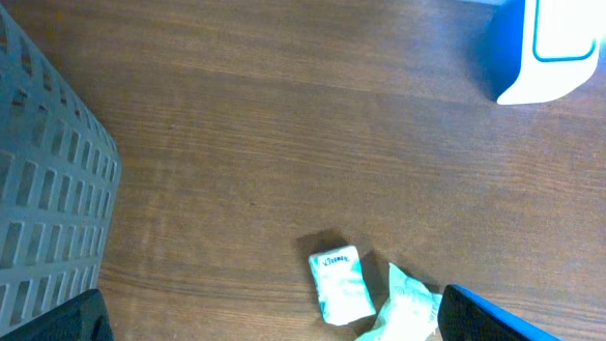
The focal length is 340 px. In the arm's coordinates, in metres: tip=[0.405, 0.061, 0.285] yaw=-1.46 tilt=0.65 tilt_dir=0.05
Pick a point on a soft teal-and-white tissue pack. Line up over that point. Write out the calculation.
Soft teal-and-white tissue pack: at (344, 300)
Spot straight below the gripper: (263, 265)
Offset right in the image ≈ 0.084 m
Offset up in the image ≈ -0.034 m
Image right, in the arm's axes = (cos(yaw), sin(yaw)) = (cos(-1.46), sin(-1.46)) = (0.111, -0.994)
Image up, in the arm's axes = (-sin(yaw), cos(yaw)) = (0.994, 0.111)
Move = offset right * image right + offset up * image up = 0.084 * (0.111, -0.994) + (-0.034) * (0.994, 0.111) = (-0.024, -0.087) m
New position = tip + move = (0.405, 0.061) + (-0.024, -0.087) = (0.381, -0.026) m
Length of the move = sqrt((-0.024)^2 + (-0.087)^2) = 0.090 m
Lined up already (within 0.02 m)? 0.090 >= 0.02, so no
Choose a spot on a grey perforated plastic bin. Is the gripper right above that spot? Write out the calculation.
Grey perforated plastic bin: at (31, 161)
Spot straight below the gripper: (263, 265)
Offset right in the image ≈ -0.151 m
Offset up in the image ≈ 0.070 m
Image right, in the arm's axes = (cos(yaw), sin(yaw)) = (cos(-1.46), sin(-1.46)) = (0.111, -0.994)
Image up, in the arm's axes = (-sin(yaw), cos(yaw)) = (0.994, 0.111)
Move = offset right * image right + offset up * image up = -0.151 * (0.111, -0.994) + 0.070 * (0.994, 0.111) = (0.053, 0.158) m
New position = tip + move = (0.405, 0.061) + (0.053, 0.158) = (0.458, 0.219) m
Length of the move = sqrt(0.053^2 + 0.158^2) = 0.167 m
Lined up (within 0.02 m)? 0.167 >= 0.02, so no
